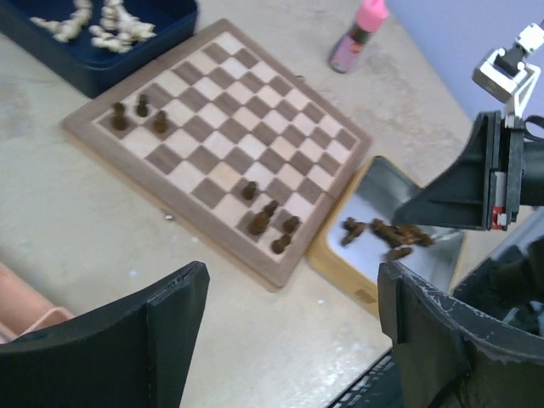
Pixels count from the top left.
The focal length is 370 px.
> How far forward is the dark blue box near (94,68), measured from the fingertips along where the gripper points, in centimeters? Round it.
28 cm
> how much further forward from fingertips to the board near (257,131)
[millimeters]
311 mm
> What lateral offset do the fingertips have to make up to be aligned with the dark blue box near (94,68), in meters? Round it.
Left: 0.22 m
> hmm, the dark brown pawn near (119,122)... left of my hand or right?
Left
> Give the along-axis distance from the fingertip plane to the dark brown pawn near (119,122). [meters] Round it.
0.25 m
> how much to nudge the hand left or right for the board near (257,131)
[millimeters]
Left: 69 mm
